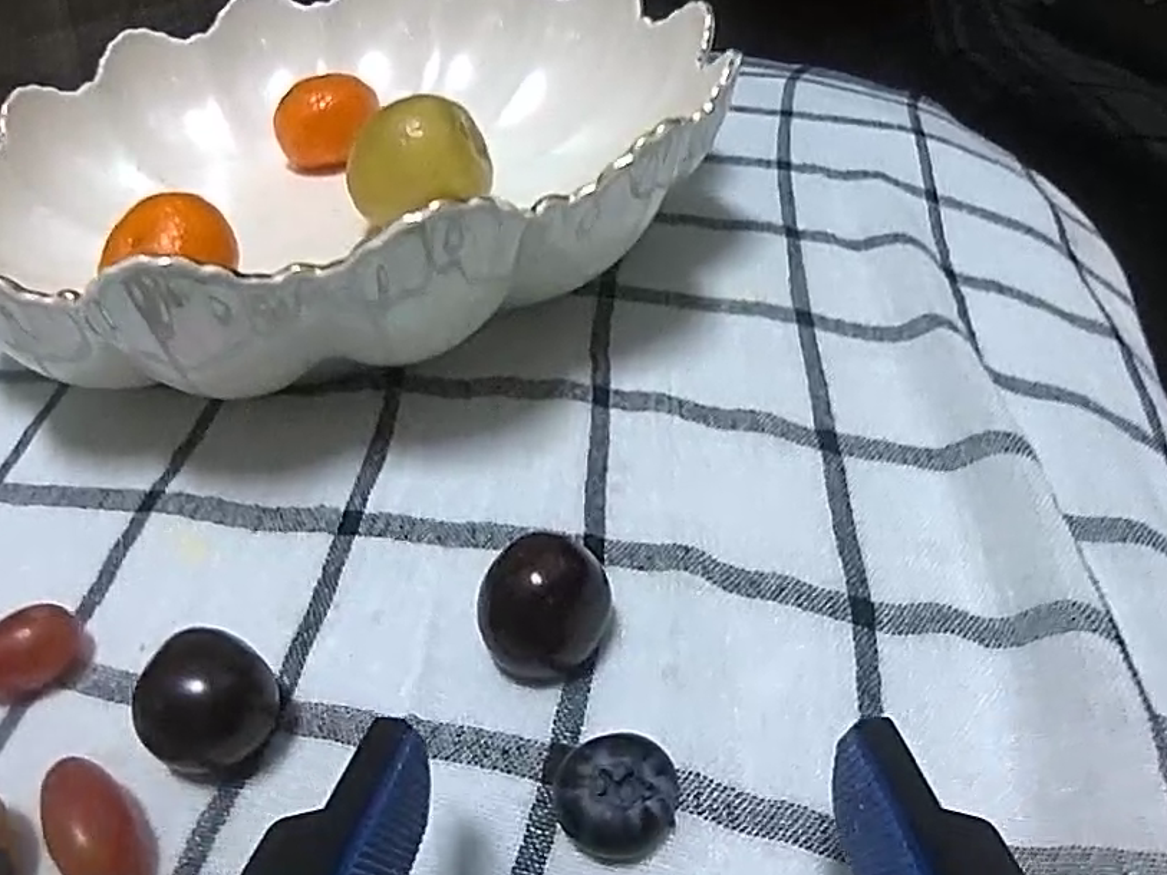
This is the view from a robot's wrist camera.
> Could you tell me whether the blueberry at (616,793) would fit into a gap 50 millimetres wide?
Yes
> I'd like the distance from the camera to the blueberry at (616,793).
14.1 centimetres
